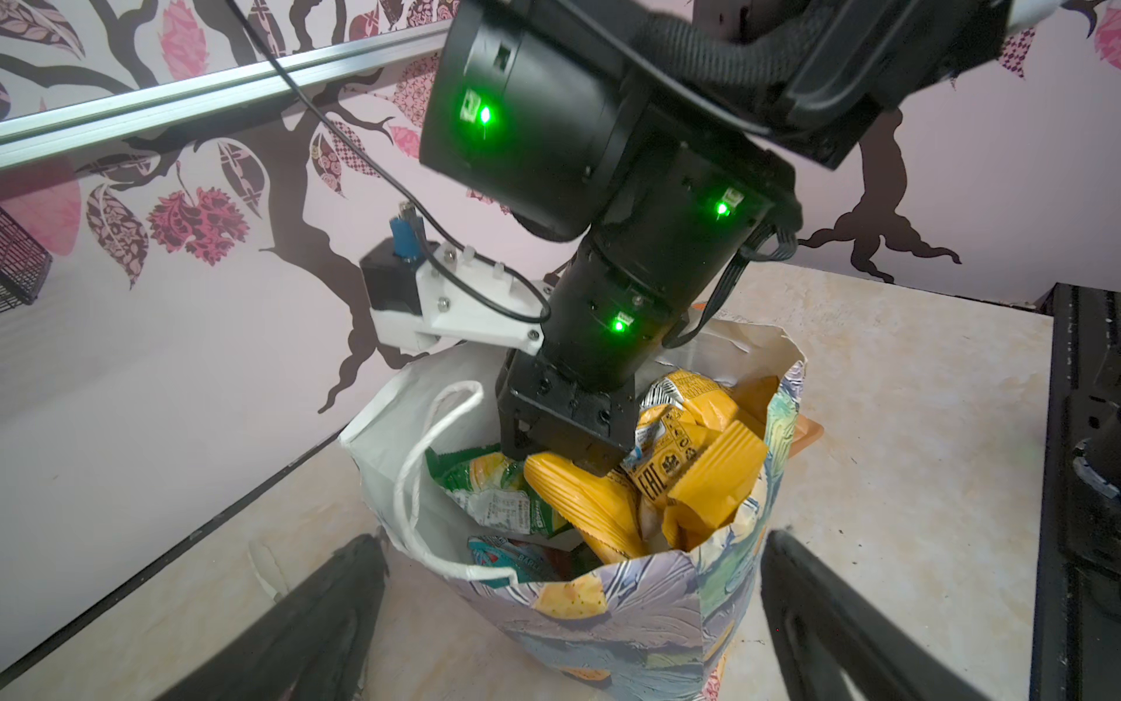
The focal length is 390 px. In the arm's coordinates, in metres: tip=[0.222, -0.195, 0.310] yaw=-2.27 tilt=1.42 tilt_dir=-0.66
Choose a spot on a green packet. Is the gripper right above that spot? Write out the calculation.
Green packet: pixel (480, 478)
Where the gripper would land: below the image
Gap right in the image ≈ -0.082 m
Gap up in the image ≈ 0.114 m
Image right, in the arm's axes = (cos(yaw), sin(yaw)) = (cos(-2.27), sin(-2.27)) = (-0.644, -0.765)
Image up, in the arm's axes = (-sin(yaw), cos(yaw)) = (0.765, -0.644)
Move = gap right × image right + gap up × image up = -0.082 × (-0.644, -0.765) + 0.114 × (0.765, -0.644) = (0.140, -0.011) m
Target = tip + move = (0.222, -0.195) + (0.140, -0.011) = (0.362, -0.206) m
Distance to move = √(0.140² + (-0.011)²) = 0.140 m
Lined up (within 0.02 m)? 0.140 ≥ 0.02, so no
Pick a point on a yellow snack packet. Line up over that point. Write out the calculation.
Yellow snack packet: pixel (597, 502)
Where the gripper would land: below the image
Gap right in the image ≈ 0.000 m
Gap up in the image ≈ 0.062 m
Image right, in the arm's axes = (cos(yaw), sin(yaw)) = (cos(-2.27), sin(-2.27)) = (-0.644, -0.765)
Image up, in the arm's axes = (-sin(yaw), cos(yaw)) = (0.765, -0.644)
Move = gap right × image right + gap up × image up = 0.000 × (-0.644, -0.765) + 0.062 × (0.765, -0.644) = (0.047, -0.040) m
Target = tip + move = (0.222, -0.195) + (0.047, -0.040) = (0.269, -0.235) m
Distance to move = √(0.047² + (-0.040)²) = 0.062 m
Lined up already (within 0.02 m)? 0.062 ≥ 0.02, so no
